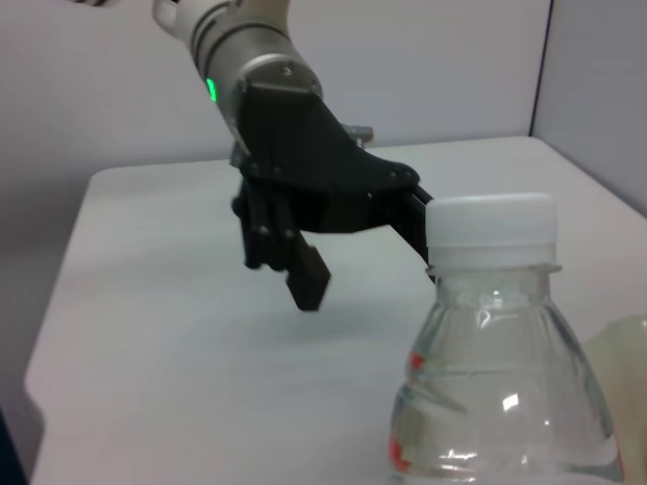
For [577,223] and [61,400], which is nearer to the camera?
[61,400]

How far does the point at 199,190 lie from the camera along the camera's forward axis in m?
0.748

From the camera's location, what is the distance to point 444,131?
87.3 centimetres

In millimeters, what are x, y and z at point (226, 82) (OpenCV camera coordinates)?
(-56, -93, 369)

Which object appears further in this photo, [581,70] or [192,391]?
[581,70]

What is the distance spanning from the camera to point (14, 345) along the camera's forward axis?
0.925 meters

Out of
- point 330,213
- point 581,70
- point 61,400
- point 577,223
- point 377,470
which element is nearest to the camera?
point 330,213

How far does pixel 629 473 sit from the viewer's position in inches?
15.07

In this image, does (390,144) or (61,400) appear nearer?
(61,400)

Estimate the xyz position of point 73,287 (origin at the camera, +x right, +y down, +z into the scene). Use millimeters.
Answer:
(-225, 41, 575)

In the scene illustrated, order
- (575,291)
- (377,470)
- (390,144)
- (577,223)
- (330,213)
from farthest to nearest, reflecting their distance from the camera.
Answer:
(390,144), (577,223), (575,291), (377,470), (330,213)

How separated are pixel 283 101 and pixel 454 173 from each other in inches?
18.39

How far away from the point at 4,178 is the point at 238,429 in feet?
1.774

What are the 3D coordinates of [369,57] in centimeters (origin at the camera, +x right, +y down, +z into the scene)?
(5.8, -23.4, 79.9)

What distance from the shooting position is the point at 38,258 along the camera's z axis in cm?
85.8

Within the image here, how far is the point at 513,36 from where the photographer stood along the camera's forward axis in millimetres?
817

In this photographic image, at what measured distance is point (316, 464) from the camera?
1.305 ft

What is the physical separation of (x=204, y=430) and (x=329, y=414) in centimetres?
8.4

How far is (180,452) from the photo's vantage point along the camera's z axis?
1.341 feet

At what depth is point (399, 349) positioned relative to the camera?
1.620 feet

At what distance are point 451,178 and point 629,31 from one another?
243 mm

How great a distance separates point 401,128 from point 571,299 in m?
0.387

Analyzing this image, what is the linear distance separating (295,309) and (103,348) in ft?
0.510
